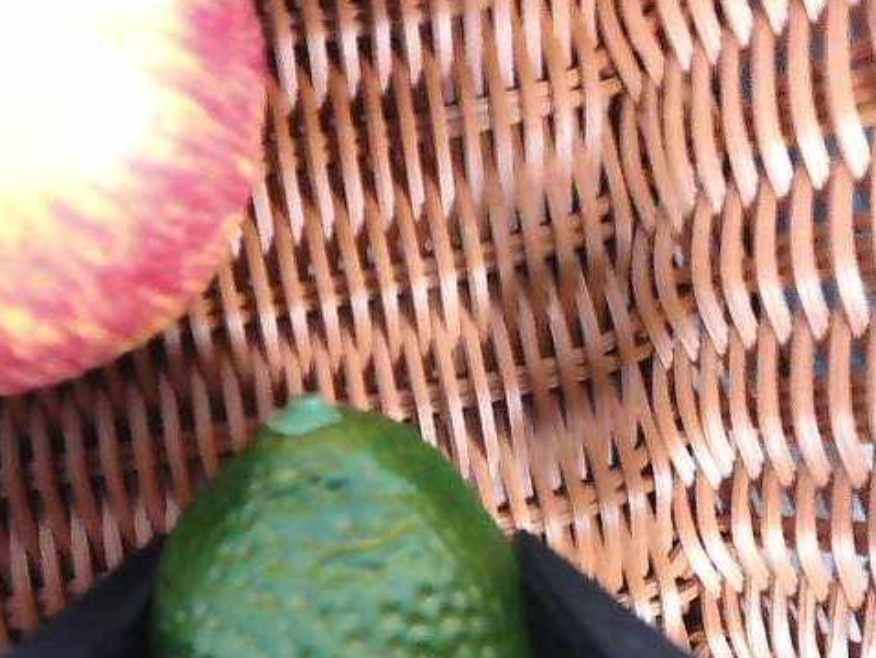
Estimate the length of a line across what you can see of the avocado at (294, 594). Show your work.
Physical span ≈ 4.3 cm
Edge pixels: (154, 594), (521, 594)
Span in pixels = 521 - 154 = 367 px
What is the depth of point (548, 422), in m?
0.148
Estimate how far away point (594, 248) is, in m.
0.146
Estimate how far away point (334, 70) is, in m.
0.142
